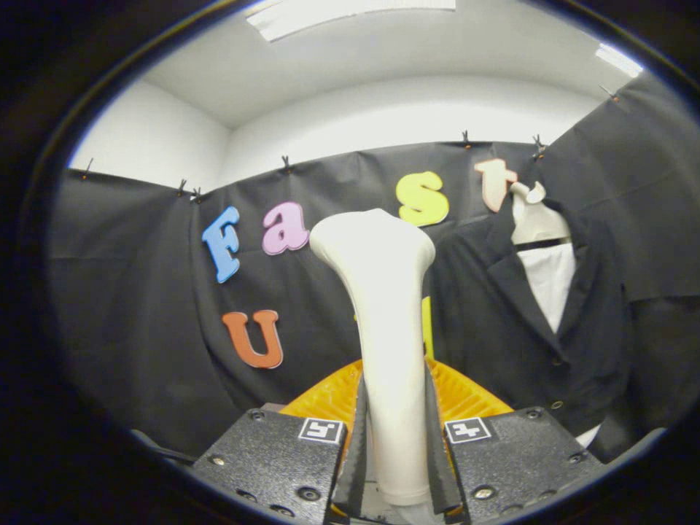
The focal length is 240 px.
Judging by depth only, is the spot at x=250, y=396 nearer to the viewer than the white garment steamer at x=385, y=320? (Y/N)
N
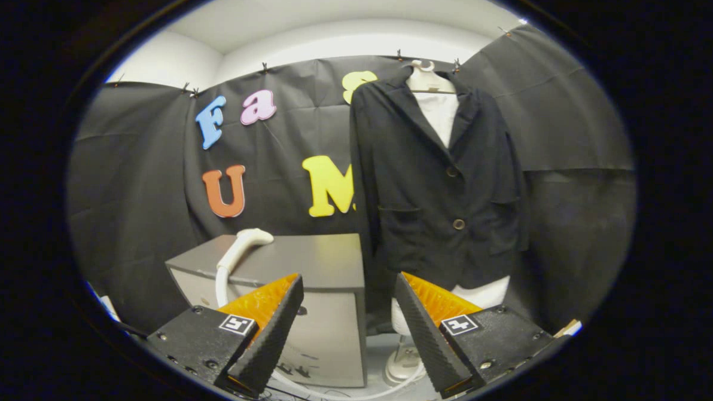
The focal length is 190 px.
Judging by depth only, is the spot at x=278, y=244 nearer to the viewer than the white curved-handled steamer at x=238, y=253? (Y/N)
N
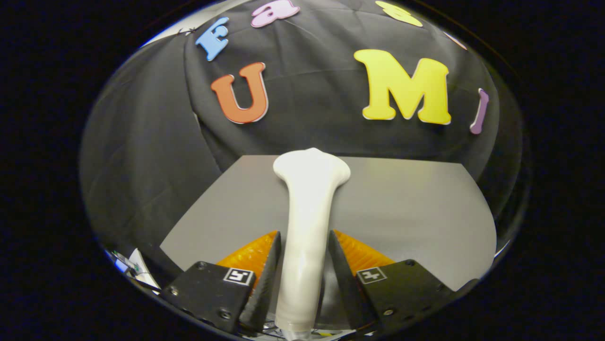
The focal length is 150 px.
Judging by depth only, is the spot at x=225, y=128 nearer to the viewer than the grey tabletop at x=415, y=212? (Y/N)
N
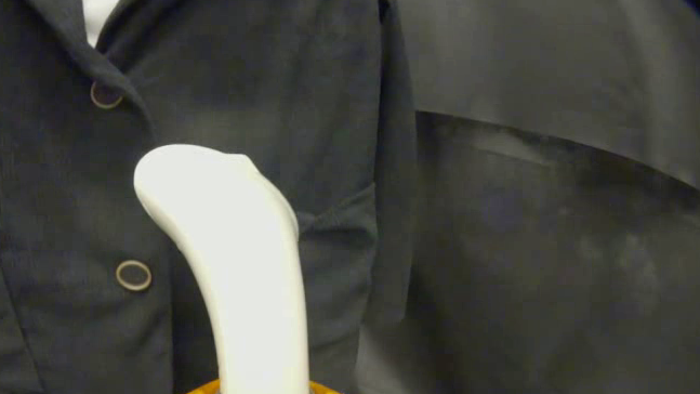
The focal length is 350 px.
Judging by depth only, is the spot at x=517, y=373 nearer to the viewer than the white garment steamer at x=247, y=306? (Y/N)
N
